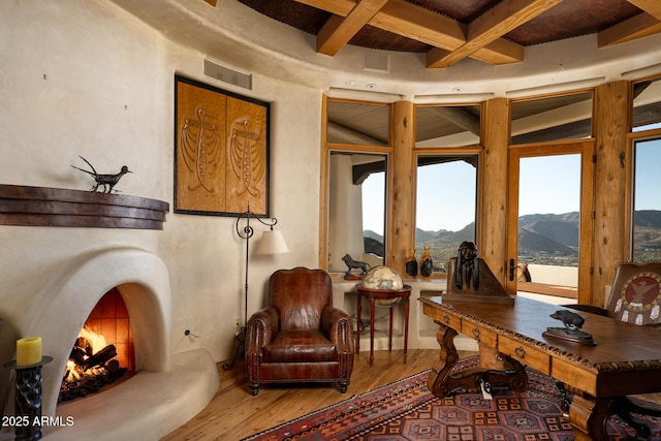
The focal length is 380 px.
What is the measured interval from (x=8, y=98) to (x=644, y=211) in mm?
5445

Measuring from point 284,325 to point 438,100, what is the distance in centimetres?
331

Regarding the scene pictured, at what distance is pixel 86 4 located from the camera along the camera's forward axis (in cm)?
261

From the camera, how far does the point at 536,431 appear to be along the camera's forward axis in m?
2.63

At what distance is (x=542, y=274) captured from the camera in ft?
15.0

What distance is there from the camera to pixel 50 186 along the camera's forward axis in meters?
2.35

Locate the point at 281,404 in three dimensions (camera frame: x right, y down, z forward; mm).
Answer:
(-388, 1456, 3021)

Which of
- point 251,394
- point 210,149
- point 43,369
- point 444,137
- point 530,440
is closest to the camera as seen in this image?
point 43,369

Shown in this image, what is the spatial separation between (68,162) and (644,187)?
519cm

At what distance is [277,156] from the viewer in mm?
4277

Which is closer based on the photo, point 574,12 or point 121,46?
point 121,46

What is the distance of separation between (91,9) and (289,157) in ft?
7.28

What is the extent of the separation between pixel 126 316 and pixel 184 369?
63 cm

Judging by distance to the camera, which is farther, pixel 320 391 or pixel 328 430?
pixel 320 391

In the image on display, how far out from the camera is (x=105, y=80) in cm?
274

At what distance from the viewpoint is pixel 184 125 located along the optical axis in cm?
359

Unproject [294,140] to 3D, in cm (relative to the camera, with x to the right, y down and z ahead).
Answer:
(-41, -92, 440)

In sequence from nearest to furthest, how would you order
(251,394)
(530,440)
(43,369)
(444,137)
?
(43,369) → (530,440) → (251,394) → (444,137)

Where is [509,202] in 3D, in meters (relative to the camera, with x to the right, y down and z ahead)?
(2.18, -0.21, 4.64)

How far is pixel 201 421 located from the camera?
2699 mm

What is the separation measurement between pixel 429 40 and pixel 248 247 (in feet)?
9.25

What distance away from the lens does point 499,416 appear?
284 cm
